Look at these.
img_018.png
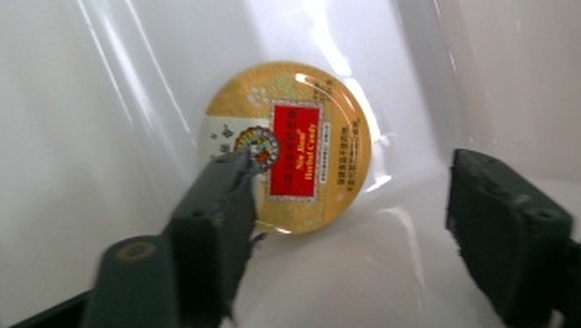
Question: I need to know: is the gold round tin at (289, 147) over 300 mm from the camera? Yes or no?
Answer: no

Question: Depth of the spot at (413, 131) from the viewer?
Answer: 182 mm

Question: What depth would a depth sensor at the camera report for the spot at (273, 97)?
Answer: 146 mm

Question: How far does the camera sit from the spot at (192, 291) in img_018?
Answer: 76 mm

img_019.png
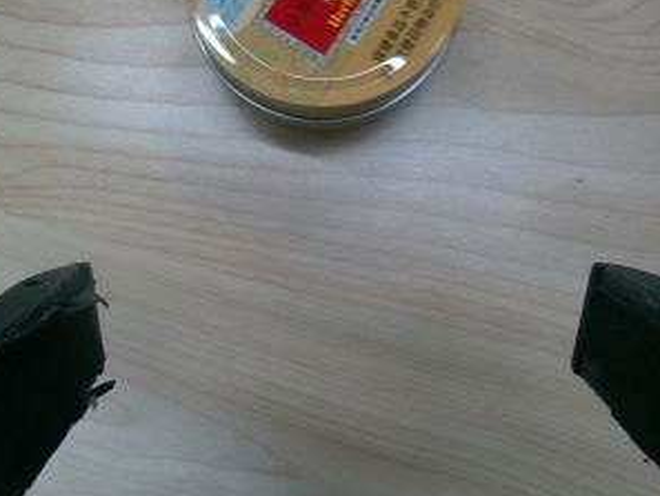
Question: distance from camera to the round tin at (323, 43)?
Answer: 116 mm

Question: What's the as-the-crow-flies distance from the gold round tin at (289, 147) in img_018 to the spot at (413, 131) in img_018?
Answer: 68 mm

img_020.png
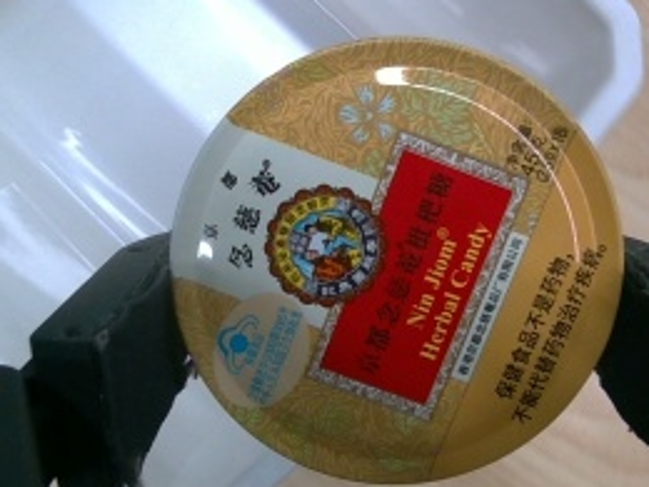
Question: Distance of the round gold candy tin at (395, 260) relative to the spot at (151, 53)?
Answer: 230 mm

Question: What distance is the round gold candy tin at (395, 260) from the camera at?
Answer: 75 mm

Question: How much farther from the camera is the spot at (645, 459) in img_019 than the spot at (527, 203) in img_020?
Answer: 64 mm

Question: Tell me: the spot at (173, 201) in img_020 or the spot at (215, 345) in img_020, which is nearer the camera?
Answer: the spot at (215, 345) in img_020

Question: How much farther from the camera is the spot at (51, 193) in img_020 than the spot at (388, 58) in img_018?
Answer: 86 mm

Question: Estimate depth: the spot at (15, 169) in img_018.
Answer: 174 mm

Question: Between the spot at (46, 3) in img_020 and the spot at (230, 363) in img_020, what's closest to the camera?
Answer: the spot at (230, 363) in img_020

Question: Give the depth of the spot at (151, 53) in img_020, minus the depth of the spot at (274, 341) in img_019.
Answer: 128 mm

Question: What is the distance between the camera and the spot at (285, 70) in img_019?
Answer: 115 mm

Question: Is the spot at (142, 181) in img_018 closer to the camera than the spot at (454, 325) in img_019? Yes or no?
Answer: no

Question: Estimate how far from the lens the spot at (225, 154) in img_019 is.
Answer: 137 mm

